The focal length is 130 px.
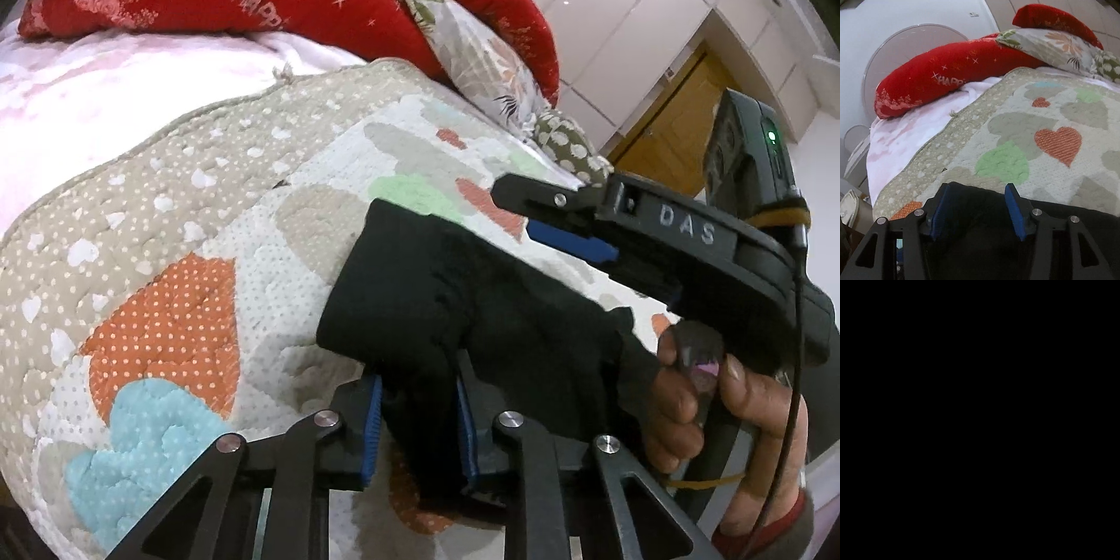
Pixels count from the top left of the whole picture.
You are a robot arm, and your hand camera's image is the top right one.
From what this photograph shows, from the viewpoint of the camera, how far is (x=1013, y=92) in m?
0.370

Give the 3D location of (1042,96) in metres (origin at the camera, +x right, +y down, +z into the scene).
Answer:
(0.164, -0.117, 0.309)

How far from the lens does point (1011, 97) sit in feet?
1.159

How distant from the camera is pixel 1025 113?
0.291 metres

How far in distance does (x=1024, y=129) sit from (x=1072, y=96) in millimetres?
173

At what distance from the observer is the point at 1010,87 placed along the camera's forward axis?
396mm

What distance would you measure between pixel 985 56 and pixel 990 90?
0.196 meters

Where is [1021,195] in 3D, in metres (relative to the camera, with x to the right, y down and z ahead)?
(0.059, 0.077, 0.168)

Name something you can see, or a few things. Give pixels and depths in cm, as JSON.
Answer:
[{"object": "pants", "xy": [991, 237], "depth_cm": 11.8}, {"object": "bed", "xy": [905, 138], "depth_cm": 44.1}]

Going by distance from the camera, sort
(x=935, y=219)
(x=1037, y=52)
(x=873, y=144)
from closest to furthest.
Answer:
(x=935, y=219) < (x=1037, y=52) < (x=873, y=144)

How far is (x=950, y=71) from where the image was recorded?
498 millimetres

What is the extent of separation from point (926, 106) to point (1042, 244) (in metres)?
0.663

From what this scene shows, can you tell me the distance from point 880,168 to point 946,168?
263 mm

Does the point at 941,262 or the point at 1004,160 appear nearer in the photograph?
the point at 941,262

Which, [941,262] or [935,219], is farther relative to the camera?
[941,262]

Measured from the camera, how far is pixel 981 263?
0.097 m

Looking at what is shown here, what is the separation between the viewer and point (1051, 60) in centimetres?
40.1

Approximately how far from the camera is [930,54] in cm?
50.7
